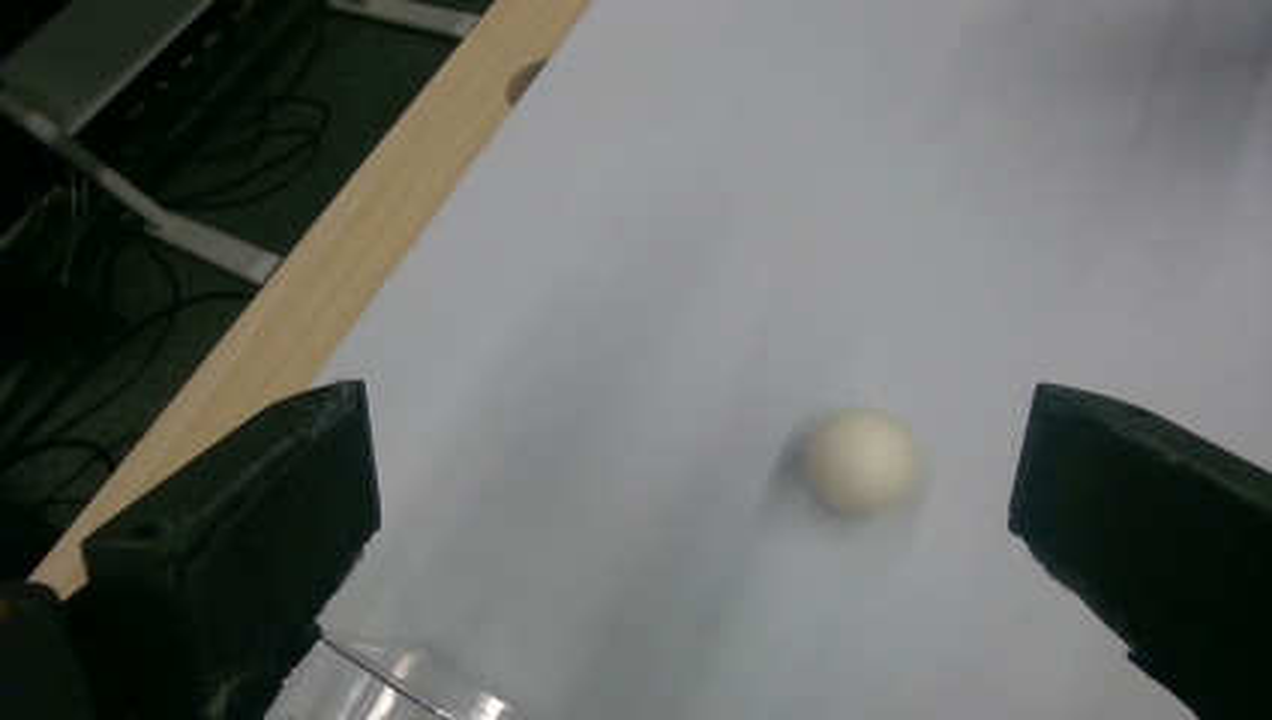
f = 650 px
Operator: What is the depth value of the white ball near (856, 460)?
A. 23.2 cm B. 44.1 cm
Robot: A
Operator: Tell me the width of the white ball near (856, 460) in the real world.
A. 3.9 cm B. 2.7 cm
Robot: A
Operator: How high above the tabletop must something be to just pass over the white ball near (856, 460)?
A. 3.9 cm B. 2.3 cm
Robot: A
